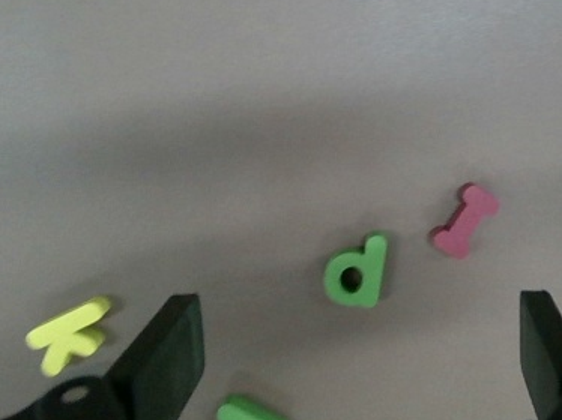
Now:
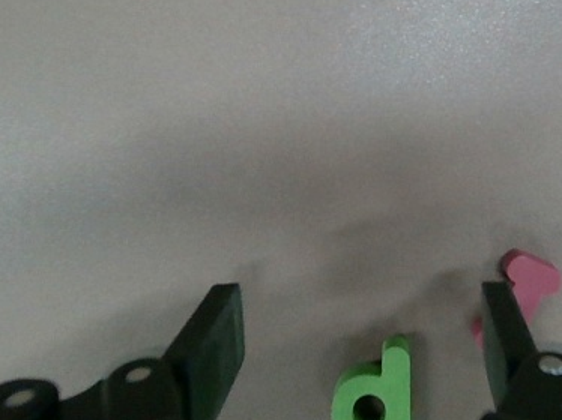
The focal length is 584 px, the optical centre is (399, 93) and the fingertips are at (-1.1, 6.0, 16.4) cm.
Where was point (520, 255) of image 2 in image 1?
[473, 186]
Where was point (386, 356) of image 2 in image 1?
[369, 242]
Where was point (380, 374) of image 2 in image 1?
[363, 253]
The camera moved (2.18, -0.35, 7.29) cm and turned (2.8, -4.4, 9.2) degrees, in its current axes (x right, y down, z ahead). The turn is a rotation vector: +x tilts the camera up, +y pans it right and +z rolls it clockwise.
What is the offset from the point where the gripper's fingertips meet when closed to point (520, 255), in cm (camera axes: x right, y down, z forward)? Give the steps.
Match in image 1: (473, 186)
Lens distortion: small
With the camera's turn undone = (473, 186) rotated by (-2.8, 4.4, -9.2) degrees = (536, 200)
Shift in y = 200 - 255 = -55 px
Pixels from centre = 200 - 93 = 107 px
Depth = (focal length * move down - pixels from centre * move ahead) / shift = (584 * (-0.35) - 107 * 7.29) / (-55) = (-204.4 - 780.03) / (-55) = -984.43 / (-55) = 17.9 cm
Right of the camera = (x - centre x) * depth / focal length = (520 - 399) * 17.9 / 584 = 3.7 cm
Down from the camera = (y - centre y) * depth / focal length = (255 - 93) * 17.9 / 584 = 5.0 cm
From the fingertips = (right, down, depth) - fingertips = (3.7, 5.0, 17.9) - (-1.1, 6.0, 16.4) = (4.8, -1.0, 1.5) cm
Between the fingers? no
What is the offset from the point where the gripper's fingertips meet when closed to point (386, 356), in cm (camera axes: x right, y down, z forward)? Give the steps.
Match in image 1: (369, 242)
Lens distortion: small
With the camera's turn undone = (369, 242) rotated by (-2.8, 4.4, -9.2) degrees = (440, 272)
Shift in y = 272 - 356 = -84 px
Pixels from centre = 272 - 93 = 179 px
Depth = (focal length * move down - pixels from centre * move ahead) / shift = (584 * (-0.35) - 179 * 7.29) / (-84) = (-204.4 - 1304.91) / (-84) = -1509.31 / (-84) = 18.0 cm
Right of the camera = (x - centre x) * depth / focal length = (386 - 399) * 18.0 / 584 = -0.4 cm
Down from the camera = (y - centre y) * depth / focal length = (356 - 93) * 18.0 / 584 = 8.1 cm
From the fingertips = (right, down, depth) - fingertips = (-0.4, 8.1, 18.0) - (-1.1, 6.0, 16.4) = (0.7, 2.1, 1.6) cm
Between the fingers? no
